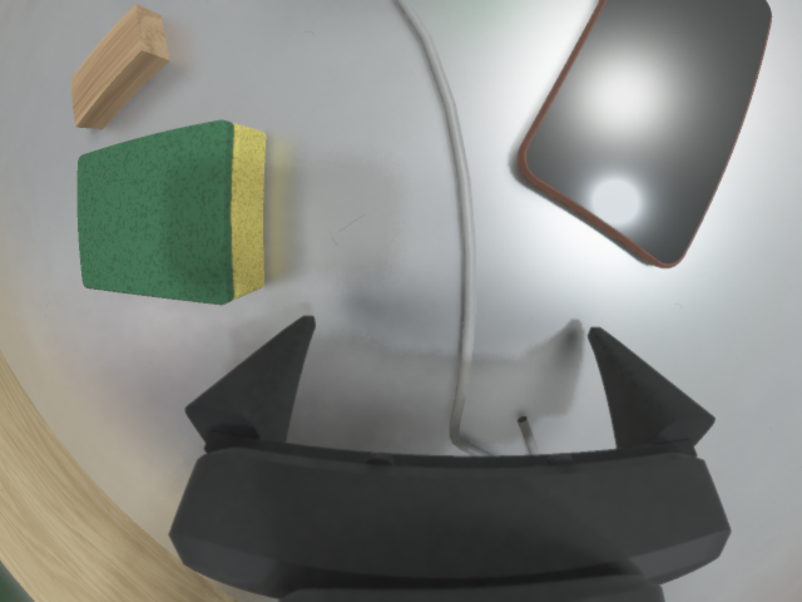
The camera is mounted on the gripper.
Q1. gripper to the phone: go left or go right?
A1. Right.

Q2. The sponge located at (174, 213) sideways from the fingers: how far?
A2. Left by 0.093 meters.

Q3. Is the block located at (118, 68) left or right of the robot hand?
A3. Left.

